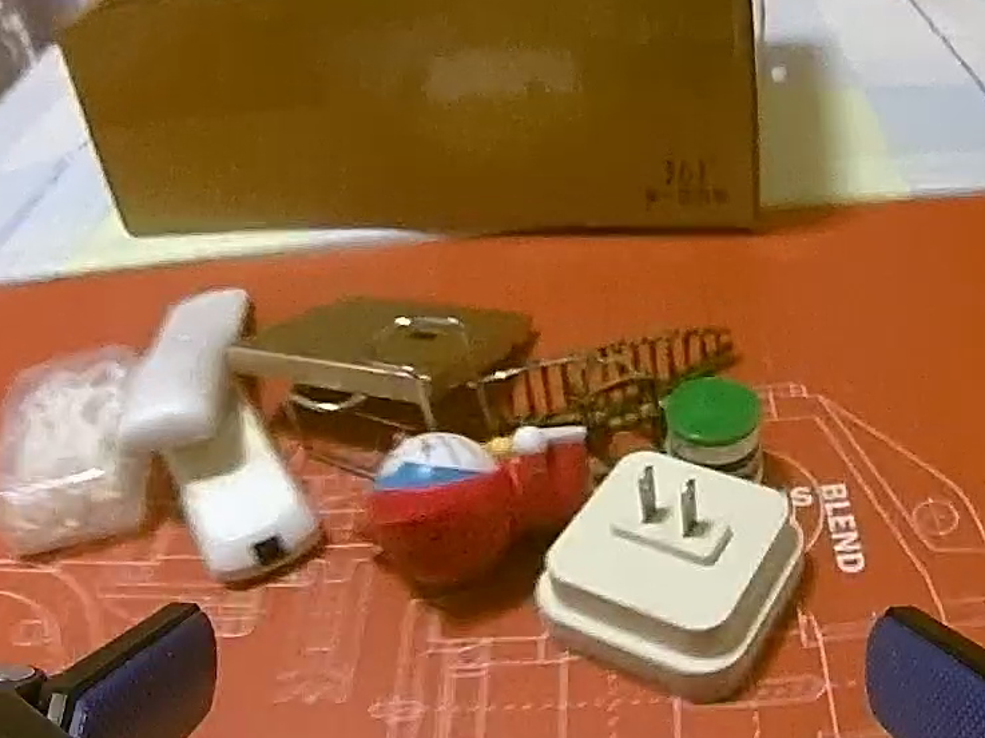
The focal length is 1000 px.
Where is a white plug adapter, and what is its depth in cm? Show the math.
Pixel: (674, 574)
Opposite edges: (571, 524), (779, 614)
Size in the image = sqrt((779 - 571)^2 + (614 - 524)^2) = 227 px
Actual size: about 6.3 cm
Distance from the camera = focal length * actual size / size in the image = 1000 * 6.3 / 227 = 27.8 cm
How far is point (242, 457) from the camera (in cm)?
33.7
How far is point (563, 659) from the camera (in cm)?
27.7
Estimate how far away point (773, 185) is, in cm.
46.9
